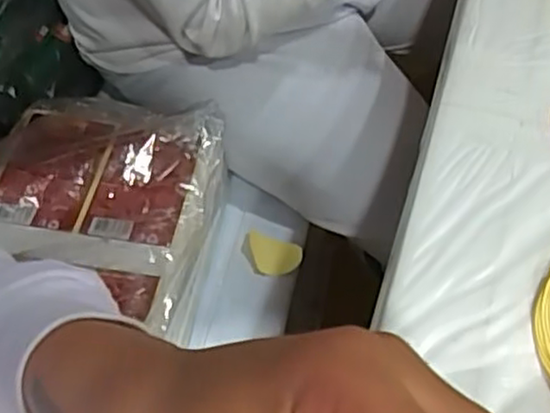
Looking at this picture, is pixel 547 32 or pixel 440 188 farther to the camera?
pixel 547 32

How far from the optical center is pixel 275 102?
2.112ft

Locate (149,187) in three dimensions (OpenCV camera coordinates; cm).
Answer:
(-10.2, -1.6, 57.1)

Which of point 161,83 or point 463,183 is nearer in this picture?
point 463,183

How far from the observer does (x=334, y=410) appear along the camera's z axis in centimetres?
14.7

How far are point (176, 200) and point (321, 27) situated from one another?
0.762ft

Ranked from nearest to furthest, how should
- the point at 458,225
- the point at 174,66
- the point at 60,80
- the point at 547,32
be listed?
the point at 458,225
the point at 547,32
the point at 174,66
the point at 60,80

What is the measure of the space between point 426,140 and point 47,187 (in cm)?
31.4

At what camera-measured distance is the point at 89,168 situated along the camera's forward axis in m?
0.579

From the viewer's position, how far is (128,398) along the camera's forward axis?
0.612 ft

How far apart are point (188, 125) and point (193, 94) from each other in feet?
0.290

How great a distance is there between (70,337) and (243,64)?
0.443m

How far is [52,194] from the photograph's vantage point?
57.5cm

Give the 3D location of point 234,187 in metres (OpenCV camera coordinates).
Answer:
(-0.042, -0.020, 0.727)

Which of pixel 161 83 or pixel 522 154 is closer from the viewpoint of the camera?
pixel 522 154

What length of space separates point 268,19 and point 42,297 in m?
0.335

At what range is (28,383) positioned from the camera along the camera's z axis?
0.219 metres

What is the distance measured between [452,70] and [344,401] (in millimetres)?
372

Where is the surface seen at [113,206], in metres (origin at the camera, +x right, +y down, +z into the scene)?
(-0.130, -0.001, 0.569)

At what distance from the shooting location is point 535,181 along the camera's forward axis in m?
0.420

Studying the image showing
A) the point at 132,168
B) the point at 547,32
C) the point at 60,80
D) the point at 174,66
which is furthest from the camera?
the point at 60,80

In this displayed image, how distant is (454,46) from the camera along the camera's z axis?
19.15 inches

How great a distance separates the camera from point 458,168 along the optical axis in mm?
426
